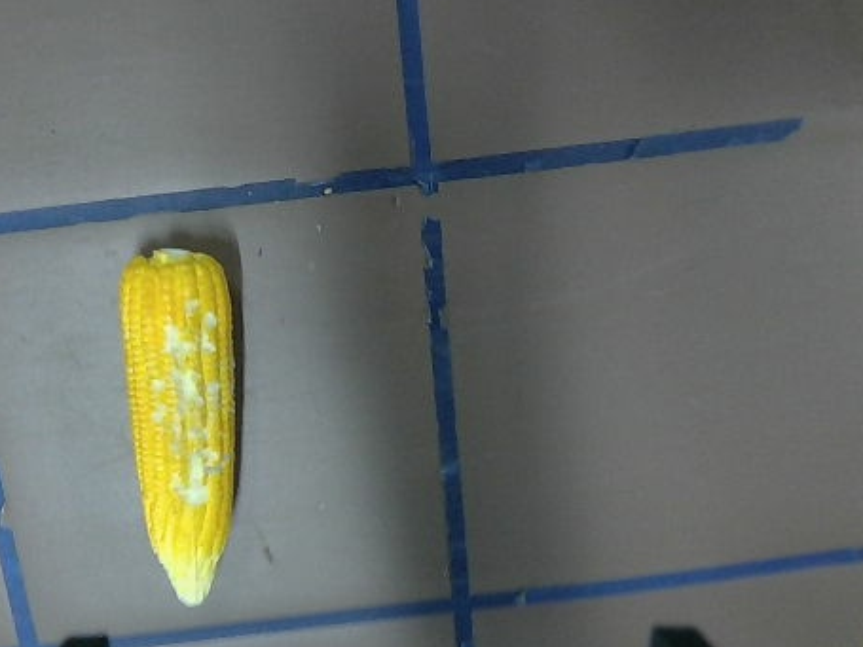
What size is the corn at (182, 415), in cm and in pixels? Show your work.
Physical span ≈ 18.2 cm
Edges: (172, 248), (195, 604)
Span in the image = sqrt((195 - 172)^2 + (604 - 248)^2) = 357 px
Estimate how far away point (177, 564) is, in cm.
43.3
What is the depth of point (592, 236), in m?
0.436
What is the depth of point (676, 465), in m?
0.471
